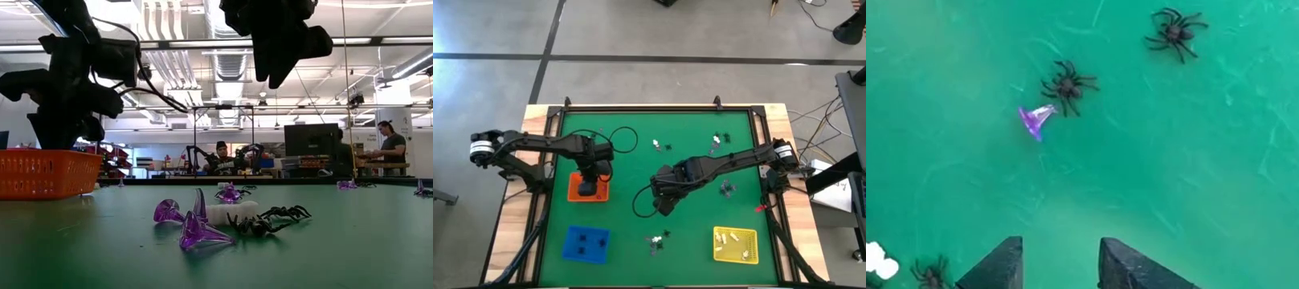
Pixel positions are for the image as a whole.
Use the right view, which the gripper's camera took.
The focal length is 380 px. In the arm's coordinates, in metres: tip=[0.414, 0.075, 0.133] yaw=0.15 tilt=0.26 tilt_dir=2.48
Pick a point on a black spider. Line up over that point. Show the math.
Black spider: pixel (1069, 84)
Where the gripper would land: (1089, 191)
Gap right in the image ≈ -0.013 m
Gap up in the image ≈ 0.065 m
Image right, in the arm's axes = (cos(yaw), sin(yaw)) = (cos(0.15), sin(0.15)) = (0.989, 0.149)
Image up, in the arm's axes = (-sin(yaw), cos(yaw)) = (-0.149, 0.989)
Move = gap right × image right + gap up × image up = -0.013 × (0.989, 0.149) + 0.065 × (-0.149, 0.989) = (-0.023, 0.062) m
New position = tip + move = (0.414, 0.075) + (-0.023, 0.062) = (0.391, 0.137) m
Length of the move = √((-0.023)² + 0.062²) = 0.066 m
Lined up before the move (within 0.02 m)? 0.066 ≥ 0.02, so no
